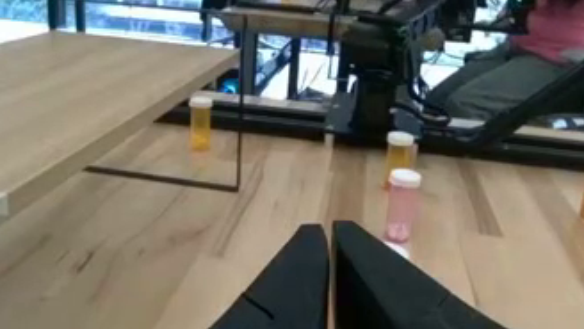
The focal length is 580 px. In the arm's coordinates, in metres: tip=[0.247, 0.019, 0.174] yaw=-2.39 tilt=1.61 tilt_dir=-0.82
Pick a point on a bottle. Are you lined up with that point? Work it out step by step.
Bottle: pixel (396, 214)
Where the gripper would land if lowered straight down: below the picture
Gap right in the picture ≈ 0.112 m
Gap up in the picture ≈ 0.378 m
Picture right, in the arm's axes = (cos(yaw), sin(yaw)) = (cos(-2.39), sin(-2.39)) = (-0.731, -0.683)
Picture up, in the arm's axes = (-sin(yaw), cos(yaw)) = (0.683, -0.731)
Move = gap right × picture right + gap up × picture up = 0.112 × (-0.731, -0.683) + 0.378 × (0.683, -0.731) = (0.176, -0.353) m
Goal = tip + move = (0.247, 0.019) + (0.176, -0.353) = (0.423, -0.334) m
Distance to move = √(0.176² + (-0.353)²) = 0.394 m
Lined up (within 0.02 m)? 0.394 ≥ 0.02, so no
